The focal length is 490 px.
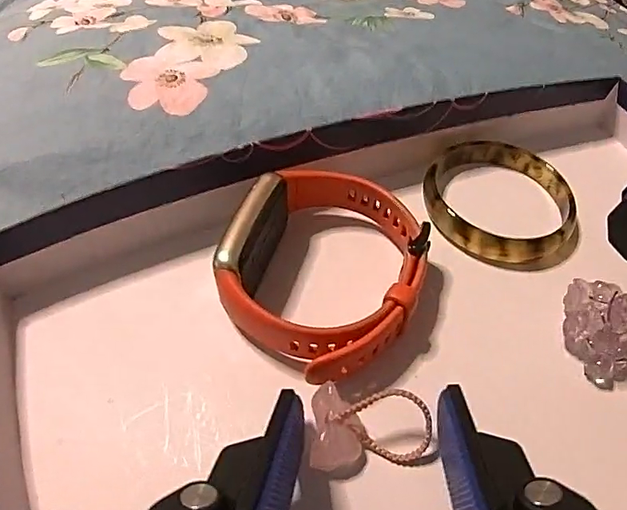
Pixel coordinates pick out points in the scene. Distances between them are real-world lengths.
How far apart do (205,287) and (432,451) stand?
0.293 feet

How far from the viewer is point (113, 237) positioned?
0.162m

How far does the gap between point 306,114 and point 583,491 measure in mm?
306

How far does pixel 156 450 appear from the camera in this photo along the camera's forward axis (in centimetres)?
12.7

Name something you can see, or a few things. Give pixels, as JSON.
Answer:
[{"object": "clear beads", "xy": [625, 340]}, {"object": "pink ring", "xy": [365, 428]}]

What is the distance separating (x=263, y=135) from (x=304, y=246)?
19.1cm

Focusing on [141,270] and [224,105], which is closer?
[141,270]

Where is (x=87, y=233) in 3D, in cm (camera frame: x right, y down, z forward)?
(-7.8, -0.8, 15.7)

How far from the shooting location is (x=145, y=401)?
0.448 ft

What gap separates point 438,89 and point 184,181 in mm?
284

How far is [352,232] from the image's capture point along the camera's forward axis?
0.177 meters

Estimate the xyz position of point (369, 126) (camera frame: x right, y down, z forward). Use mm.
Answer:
(20, -47, 177)

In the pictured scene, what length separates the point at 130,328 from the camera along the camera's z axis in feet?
0.502

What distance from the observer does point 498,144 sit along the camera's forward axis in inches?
7.72

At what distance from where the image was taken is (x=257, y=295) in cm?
16.0

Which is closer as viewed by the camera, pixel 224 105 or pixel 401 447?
pixel 401 447

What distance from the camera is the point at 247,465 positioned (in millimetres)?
88

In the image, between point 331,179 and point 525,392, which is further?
point 331,179
